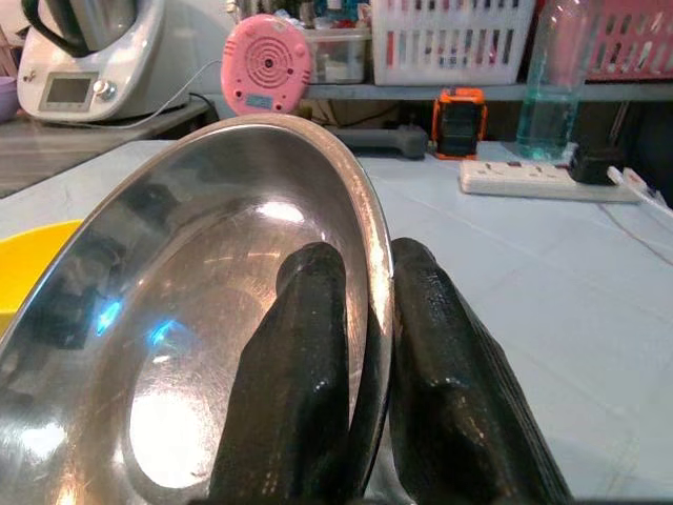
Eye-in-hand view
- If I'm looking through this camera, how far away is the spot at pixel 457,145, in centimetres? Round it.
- Roughly 57 cm.
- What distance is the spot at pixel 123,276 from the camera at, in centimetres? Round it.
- Around 18 cm.
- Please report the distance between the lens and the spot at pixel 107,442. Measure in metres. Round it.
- Approximately 0.15 m.
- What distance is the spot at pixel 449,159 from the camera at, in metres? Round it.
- It's about 0.57 m away.
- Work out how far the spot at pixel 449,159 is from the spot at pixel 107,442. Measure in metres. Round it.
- Roughly 0.52 m.
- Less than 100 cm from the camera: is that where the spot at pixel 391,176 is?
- Yes.
